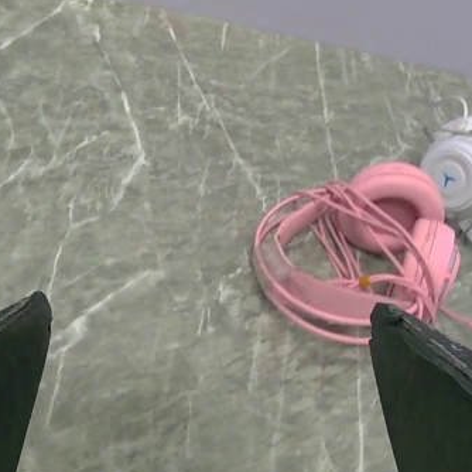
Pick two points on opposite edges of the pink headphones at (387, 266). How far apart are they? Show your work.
Actual size ≈ 17.6 cm
Edges: (275, 306), (455, 243)
Apparent size = sqrt((455 - 275)^2 + (306 - 243)^2) = 191 px
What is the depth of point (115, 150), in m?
0.549
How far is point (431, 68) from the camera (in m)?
0.924
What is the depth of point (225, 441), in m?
0.429
